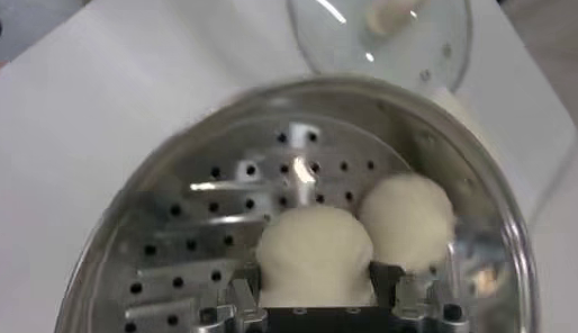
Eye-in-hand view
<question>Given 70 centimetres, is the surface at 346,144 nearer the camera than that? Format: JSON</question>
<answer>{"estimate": true}</answer>
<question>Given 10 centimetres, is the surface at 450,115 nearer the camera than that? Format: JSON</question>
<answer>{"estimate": false}</answer>
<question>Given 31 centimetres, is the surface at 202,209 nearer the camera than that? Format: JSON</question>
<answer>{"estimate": true}</answer>
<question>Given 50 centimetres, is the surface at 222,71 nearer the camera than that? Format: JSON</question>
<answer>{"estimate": true}</answer>
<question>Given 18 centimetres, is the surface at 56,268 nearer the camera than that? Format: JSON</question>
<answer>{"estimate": false}</answer>
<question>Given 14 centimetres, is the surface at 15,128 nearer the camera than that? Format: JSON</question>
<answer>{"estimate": false}</answer>
